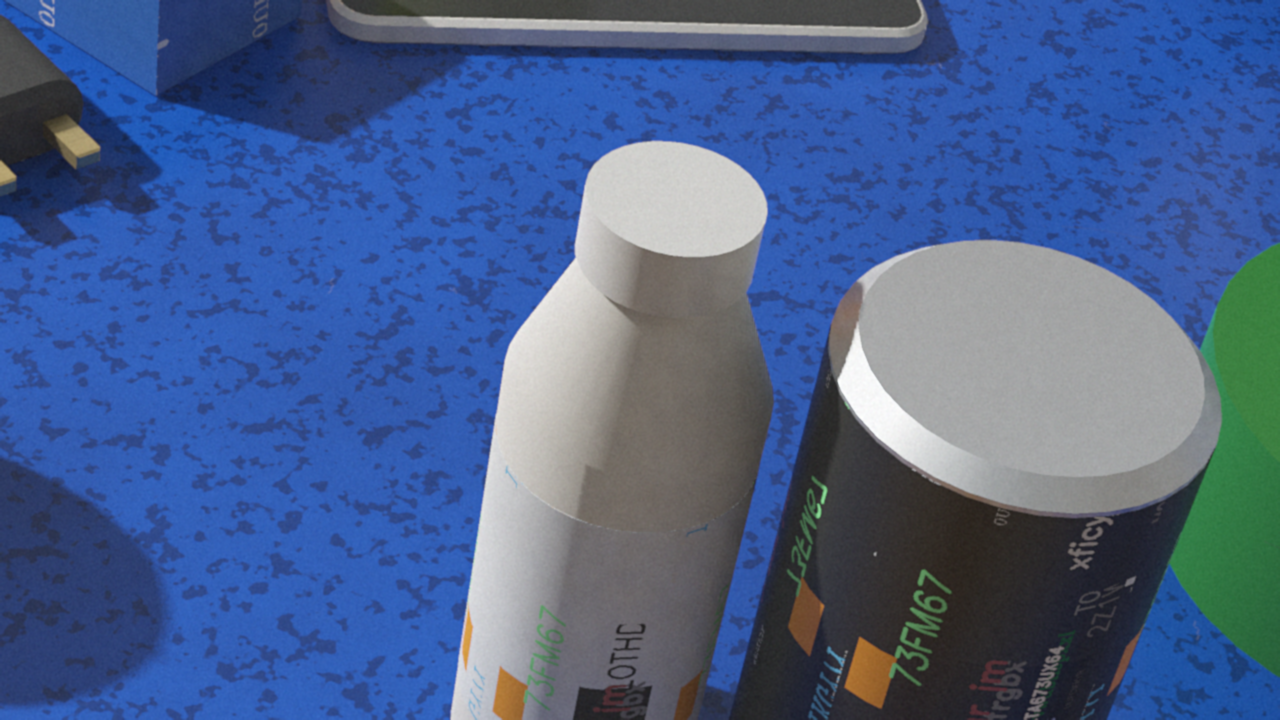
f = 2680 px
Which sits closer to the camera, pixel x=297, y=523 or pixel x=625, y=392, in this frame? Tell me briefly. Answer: Pixel x=625, y=392 is nearer the lens.
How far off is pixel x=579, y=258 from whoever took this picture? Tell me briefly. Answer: It's about 44.1 cm away.
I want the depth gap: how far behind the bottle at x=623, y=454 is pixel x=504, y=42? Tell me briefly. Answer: Pixel x=504, y=42 is 24.7 cm farther back.
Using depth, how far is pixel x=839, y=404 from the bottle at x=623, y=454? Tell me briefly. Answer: I'd say 3.8 cm.
